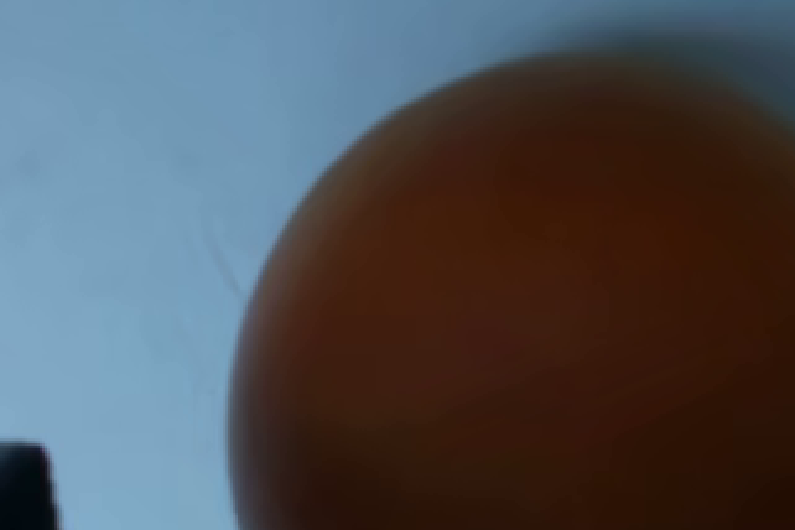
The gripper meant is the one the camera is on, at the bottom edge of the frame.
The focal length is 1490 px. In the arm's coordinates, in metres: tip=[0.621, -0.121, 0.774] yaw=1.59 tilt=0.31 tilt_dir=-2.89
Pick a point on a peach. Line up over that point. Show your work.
Peach: at (588, 375)
Spot straight below the gripper: (628, 510)
Error right in the image ~ -0.003 m
Error up in the image ~ 0.011 m
Image right, in the arm's axes = (cos(yaw), sin(yaw)) = (cos(1.59), sin(1.59)) = (-0.019, 1.000)
Image up, in the arm's axes = (-sin(yaw), cos(yaw)) = (-1.000, -0.019)
Move = error right * image right + error up * image up = -0.003 * (-0.019, 1.000) + 0.011 * (-1.000, -0.019) = (-0.011, -0.003) m
Goal = tip + move = (0.621, -0.121) + (-0.011, -0.003) = (0.610, -0.124) m
Length of the move = sqrt((-0.011)**2 + (-0.003)**2) = 0.011 m
Lined up to begin with (within 0.02 m)? 0.011 < 0.02, so yes
